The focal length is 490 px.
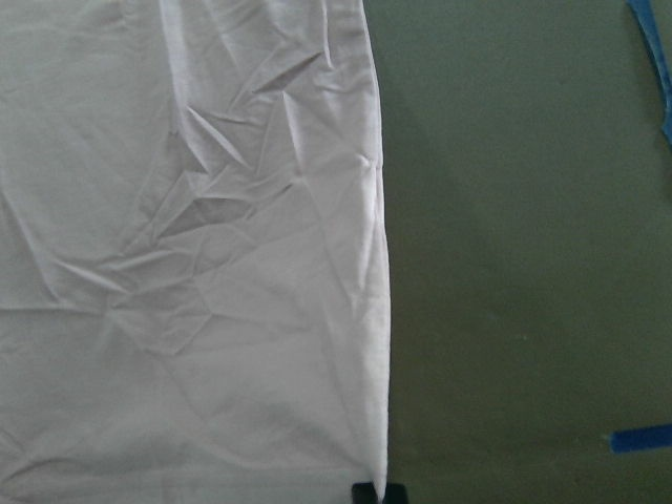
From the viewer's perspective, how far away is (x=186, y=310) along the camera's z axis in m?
0.262

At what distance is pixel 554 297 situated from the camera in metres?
0.230

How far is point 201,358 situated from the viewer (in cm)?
25.9

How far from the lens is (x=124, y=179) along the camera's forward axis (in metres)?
0.273

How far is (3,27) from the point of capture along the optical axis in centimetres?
29.3

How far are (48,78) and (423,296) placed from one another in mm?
251

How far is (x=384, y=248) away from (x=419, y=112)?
0.072 metres

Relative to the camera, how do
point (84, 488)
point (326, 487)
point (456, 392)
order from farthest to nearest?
1. point (84, 488)
2. point (456, 392)
3. point (326, 487)

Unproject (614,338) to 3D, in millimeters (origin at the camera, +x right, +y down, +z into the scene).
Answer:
(129, 41, 225)

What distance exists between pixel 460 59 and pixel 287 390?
0.610 feet

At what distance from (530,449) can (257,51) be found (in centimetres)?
24.6

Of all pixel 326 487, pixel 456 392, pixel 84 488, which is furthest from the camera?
pixel 84 488

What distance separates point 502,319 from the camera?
0.767 feet

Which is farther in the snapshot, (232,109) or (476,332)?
(232,109)

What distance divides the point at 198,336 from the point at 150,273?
4.4 centimetres

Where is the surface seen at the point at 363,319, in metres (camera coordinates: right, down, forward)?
(0.012, 0.032, 0.226)

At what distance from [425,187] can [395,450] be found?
131mm

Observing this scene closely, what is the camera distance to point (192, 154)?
267 millimetres

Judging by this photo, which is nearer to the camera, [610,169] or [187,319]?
[610,169]

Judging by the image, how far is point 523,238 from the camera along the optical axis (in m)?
0.235

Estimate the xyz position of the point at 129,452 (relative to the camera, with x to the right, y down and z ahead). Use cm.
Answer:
(-11.0, 10.7, 25.6)

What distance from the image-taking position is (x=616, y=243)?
0.227 m

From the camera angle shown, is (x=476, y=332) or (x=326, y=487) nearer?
(x=326, y=487)
